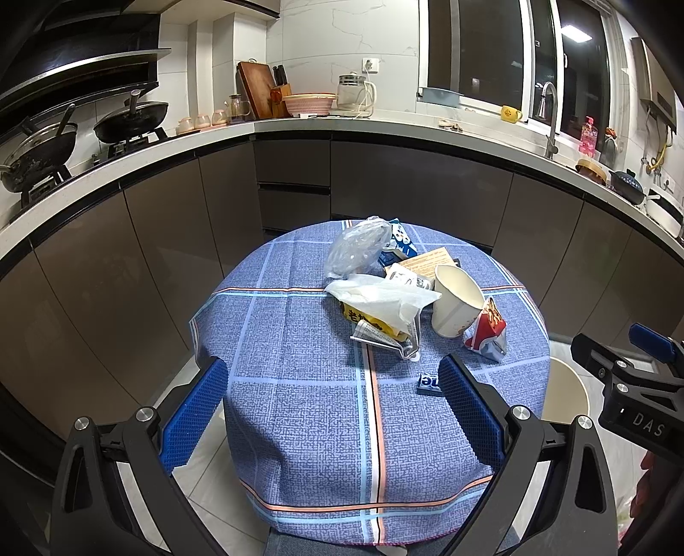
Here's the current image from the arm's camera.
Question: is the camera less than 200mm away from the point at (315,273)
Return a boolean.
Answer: False

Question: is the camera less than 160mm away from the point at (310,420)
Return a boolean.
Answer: False

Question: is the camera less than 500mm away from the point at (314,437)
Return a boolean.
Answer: True

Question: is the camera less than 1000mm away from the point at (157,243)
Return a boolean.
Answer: True

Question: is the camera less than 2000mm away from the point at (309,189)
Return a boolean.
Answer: True

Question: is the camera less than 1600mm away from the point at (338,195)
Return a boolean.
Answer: True

